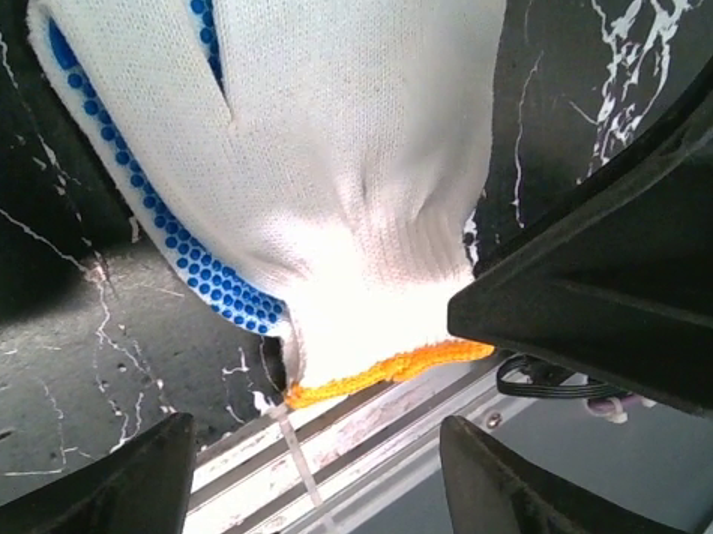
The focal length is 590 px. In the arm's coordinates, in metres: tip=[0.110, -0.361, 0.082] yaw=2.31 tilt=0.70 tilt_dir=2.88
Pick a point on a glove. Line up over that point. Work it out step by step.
Glove: at (317, 146)
Going straight down, the gripper lands at: (200, 324)
Gap right in the image ≈ 0.039 m
Gap up in the image ≈ 0.056 m
Image right, in the arm's axes = (cos(yaw), sin(yaw)) = (cos(2.31), sin(2.31)) = (-0.674, 0.739)
Image up, in the arm's axes = (-sin(yaw), cos(yaw)) = (-0.739, -0.674)
Move = gap right · image right + gap up · image up = 0.039 · (-0.674, 0.739) + 0.056 · (-0.739, -0.674) = (-0.068, -0.009) m
Goal = tip + move = (0.110, -0.361) + (-0.068, -0.009) = (0.042, -0.370) m
Distance to move = √((-0.068)² + (-0.009)²) = 0.069 m
Already lined up (within 0.02 m)? 0.069 ≥ 0.02, so no
